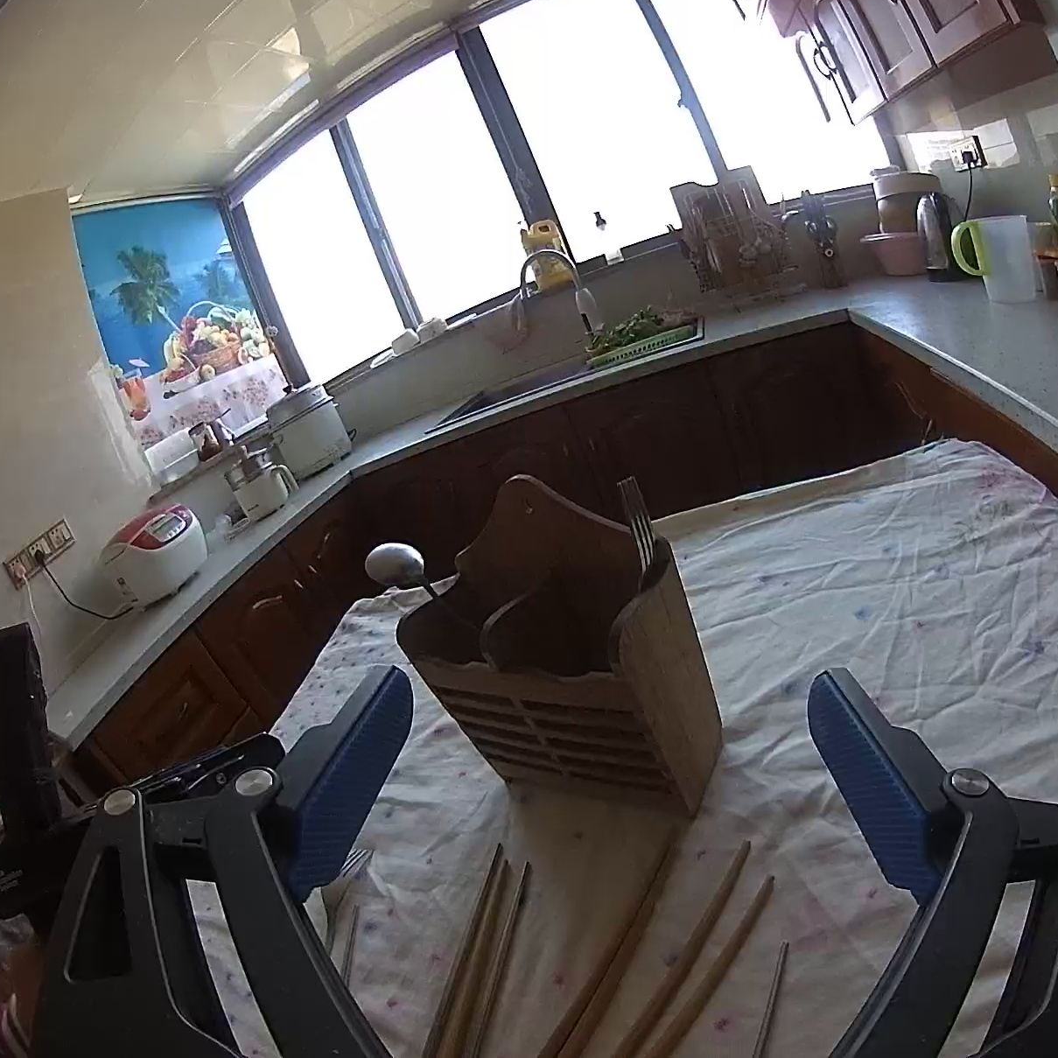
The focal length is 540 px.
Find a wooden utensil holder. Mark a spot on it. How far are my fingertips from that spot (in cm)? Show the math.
Where the fingertips would meet: at (611, 669), depth: about 12.9 cm
Wooden utensil holder: at (578, 684), depth: about 23.0 cm
Ahead = object depth - fingertip depth = 23.0 - 12.9 = 10.1 cm
Right of the fingertips: about -1.4 cm
Down from the fingertips: about 3.5 cm
Straight-line distance = sqrt(ahead^2 + right^2 + down^2) = sqrt(10.1^2 + (-1.4)^2 + 3.5^2) = 10.8 cm
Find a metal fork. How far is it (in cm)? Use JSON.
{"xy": [636, 510], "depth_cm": 24.2}
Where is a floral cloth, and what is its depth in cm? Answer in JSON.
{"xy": [991, 625], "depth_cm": 28.3}
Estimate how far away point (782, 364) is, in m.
1.143
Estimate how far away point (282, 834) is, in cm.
6.2
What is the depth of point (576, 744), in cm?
26.2
